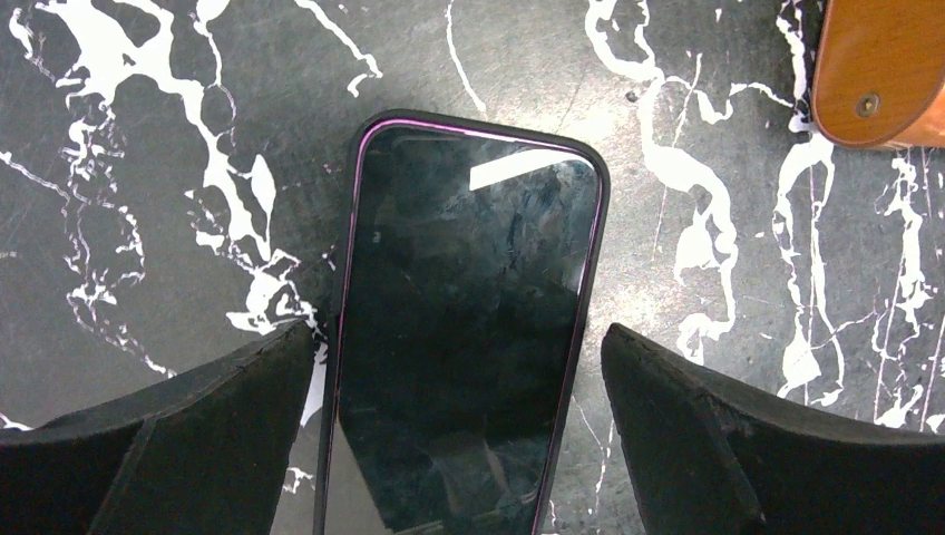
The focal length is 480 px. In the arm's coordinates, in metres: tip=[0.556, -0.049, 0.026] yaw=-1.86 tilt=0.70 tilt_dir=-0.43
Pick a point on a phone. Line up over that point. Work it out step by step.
Phone: at (480, 197)
Going straight down, the gripper lands at: (456, 329)
Offset right in the image ≈ 0.007 m
Offset up in the image ≈ 0.041 m
Image right, in the arm's axes = (cos(yaw), sin(yaw)) = (cos(-1.86), sin(-1.86)) = (-0.285, -0.958)
Image up, in the arm's axes = (-sin(yaw), cos(yaw)) = (0.958, -0.285)
Move = offset right × image right + offset up × image up = 0.007 × (-0.285, -0.958) + 0.041 × (0.958, -0.285) = (0.037, -0.018) m
Target = tip + move = (0.556, -0.049) + (0.037, -0.018) = (0.593, -0.067) m
Length of the move = √(0.037² + (-0.018)²) = 0.041 m
Lined up already (within 0.02 m)? 0.041 ≥ 0.02, so no
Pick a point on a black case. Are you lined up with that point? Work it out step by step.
Black case: at (523, 134)
Going straight down, the gripper lands at: (456, 329)
Offset right in the image ≈ 0.019 m
Offset up in the image ≈ 0.059 m
Image right, in the arm's axes = (cos(yaw), sin(yaw)) = (cos(-1.86), sin(-1.86)) = (-0.285, -0.958)
Image up, in the arm's axes = (-sin(yaw), cos(yaw)) = (0.958, -0.285)
Move = offset right × image right + offset up × image up = 0.019 × (-0.285, -0.958) + 0.059 × (0.958, -0.285) = (0.051, -0.035) m
Target = tip + move = (0.556, -0.049) + (0.051, -0.035) = (0.607, -0.084) m
Length of the move = √(0.051² + (-0.035)²) = 0.062 m
Lined up (within 0.02 m)? 0.062 ≥ 0.02, so no
